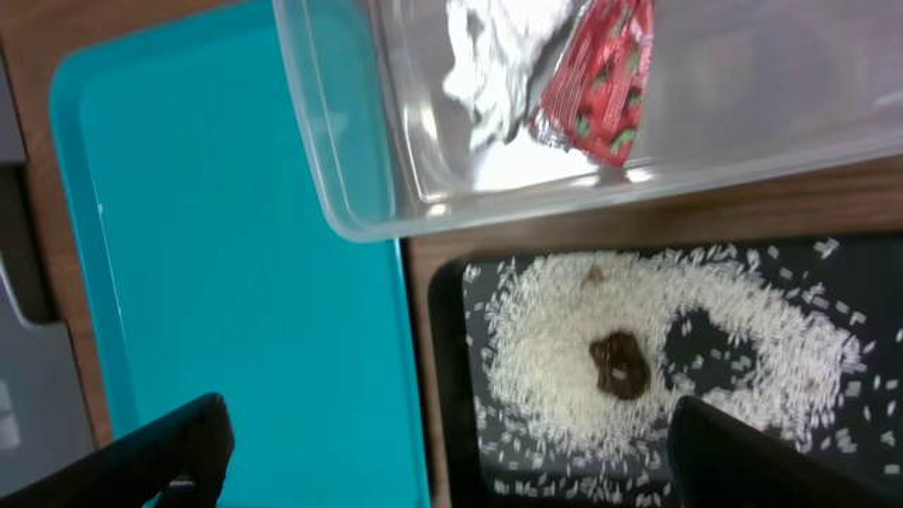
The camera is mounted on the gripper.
Please report the distance between the fingertips and the black tray at x=861, y=273.
(A) 18.7cm
(B) 26.5cm
(B)
